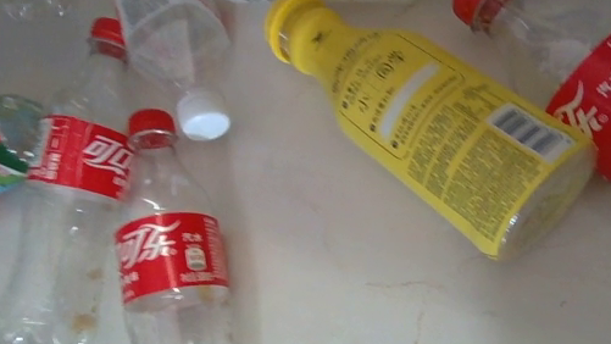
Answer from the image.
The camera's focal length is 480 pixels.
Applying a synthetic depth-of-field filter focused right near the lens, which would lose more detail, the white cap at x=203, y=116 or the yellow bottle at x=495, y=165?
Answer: the white cap
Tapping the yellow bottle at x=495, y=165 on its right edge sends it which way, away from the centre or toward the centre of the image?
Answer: toward the centre
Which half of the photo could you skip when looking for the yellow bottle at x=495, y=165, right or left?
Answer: left
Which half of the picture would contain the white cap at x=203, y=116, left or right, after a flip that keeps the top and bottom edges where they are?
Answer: right
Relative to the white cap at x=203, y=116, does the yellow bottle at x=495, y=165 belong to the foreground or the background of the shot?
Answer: the foreground
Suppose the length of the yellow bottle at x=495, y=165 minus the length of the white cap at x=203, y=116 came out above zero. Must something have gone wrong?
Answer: no
